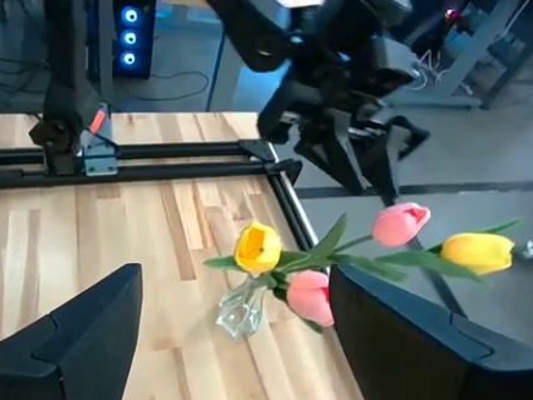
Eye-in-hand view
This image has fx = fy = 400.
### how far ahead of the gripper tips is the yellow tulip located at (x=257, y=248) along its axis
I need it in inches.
6.2

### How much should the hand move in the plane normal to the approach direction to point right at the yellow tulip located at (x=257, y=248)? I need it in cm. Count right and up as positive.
(2.4, -6.3)

